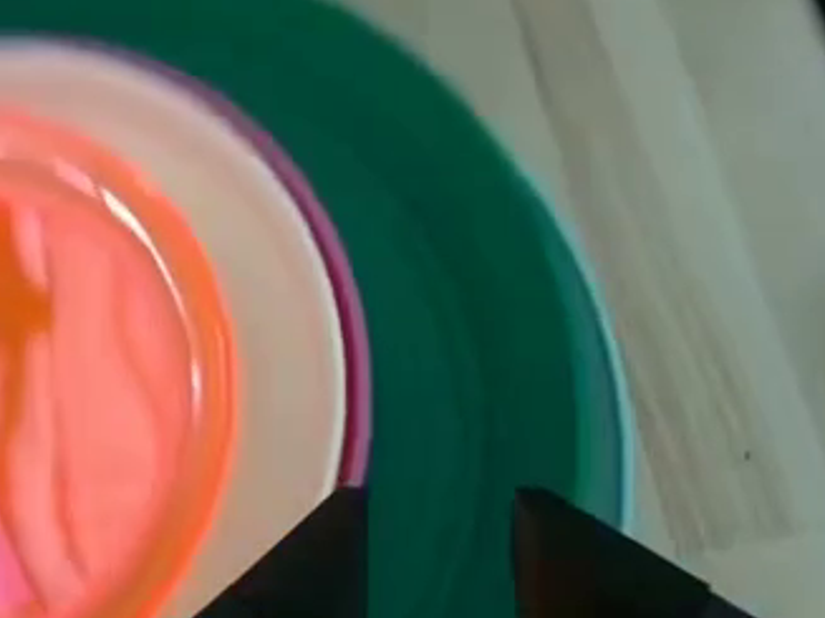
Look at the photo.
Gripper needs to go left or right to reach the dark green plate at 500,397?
right
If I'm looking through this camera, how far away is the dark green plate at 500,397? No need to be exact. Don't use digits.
two hundred millimetres
